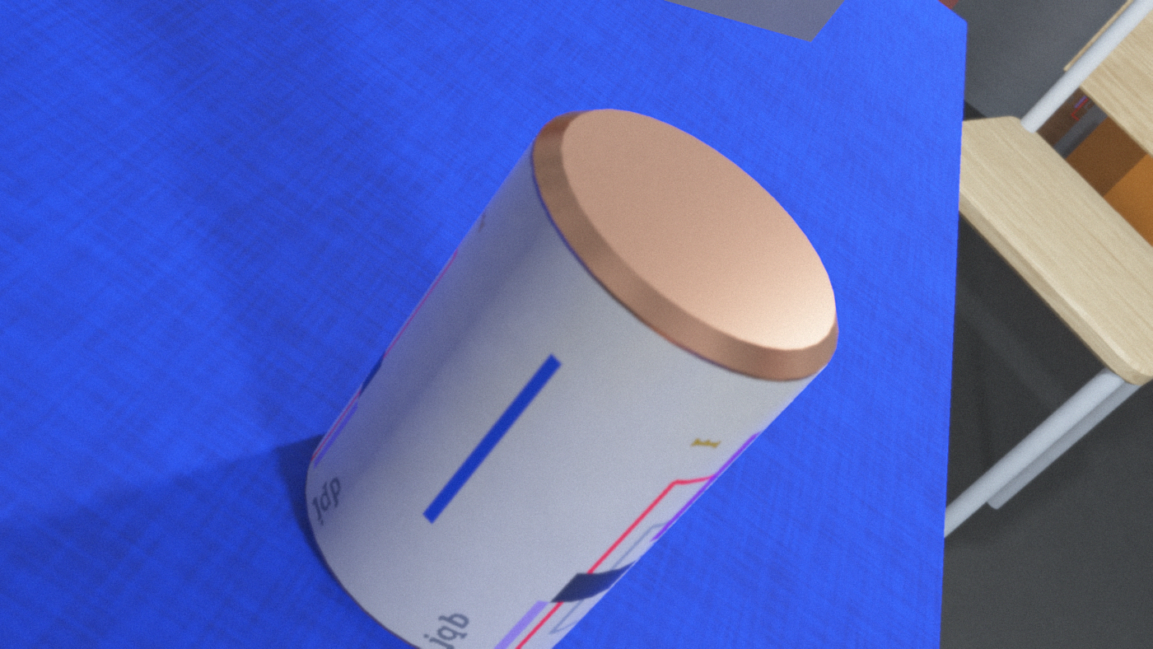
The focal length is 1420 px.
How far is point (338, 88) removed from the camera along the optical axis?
45.6 centimetres

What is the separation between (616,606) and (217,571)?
107mm

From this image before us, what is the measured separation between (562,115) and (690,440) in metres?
0.07

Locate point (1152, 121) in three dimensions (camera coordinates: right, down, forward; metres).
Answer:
(0.826, -0.291, 2.036)

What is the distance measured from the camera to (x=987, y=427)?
2445mm

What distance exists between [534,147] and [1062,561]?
2.18 meters

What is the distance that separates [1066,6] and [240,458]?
3495 millimetres

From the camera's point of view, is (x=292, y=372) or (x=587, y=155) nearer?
(x=587, y=155)

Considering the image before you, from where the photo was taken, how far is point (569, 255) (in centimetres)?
25.8

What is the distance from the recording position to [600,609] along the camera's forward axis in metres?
0.36

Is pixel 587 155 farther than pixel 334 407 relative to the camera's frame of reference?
No

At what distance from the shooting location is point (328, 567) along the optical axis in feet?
1.02

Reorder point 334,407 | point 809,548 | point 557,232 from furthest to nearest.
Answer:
point 809,548 → point 334,407 → point 557,232

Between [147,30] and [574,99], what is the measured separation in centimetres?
17.7

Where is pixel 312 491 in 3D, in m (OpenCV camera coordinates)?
(-0.059, 0.037, 0.319)

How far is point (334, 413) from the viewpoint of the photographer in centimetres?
35.3

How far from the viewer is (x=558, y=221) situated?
26.0 centimetres

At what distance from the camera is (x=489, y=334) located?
0.27 meters

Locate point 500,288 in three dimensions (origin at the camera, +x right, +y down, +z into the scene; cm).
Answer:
(-1.5, -0.7, 27.1)

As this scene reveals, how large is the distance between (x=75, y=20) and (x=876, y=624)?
290 millimetres

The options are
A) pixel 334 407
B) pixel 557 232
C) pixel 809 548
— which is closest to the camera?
pixel 557 232

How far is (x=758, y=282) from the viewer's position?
0.915 feet
